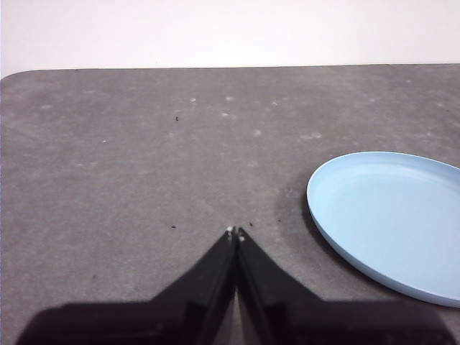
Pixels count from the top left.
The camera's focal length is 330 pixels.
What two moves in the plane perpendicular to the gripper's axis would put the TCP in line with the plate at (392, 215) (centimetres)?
15.3 cm right; 8.0 cm down
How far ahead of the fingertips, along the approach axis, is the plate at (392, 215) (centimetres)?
17.1 cm
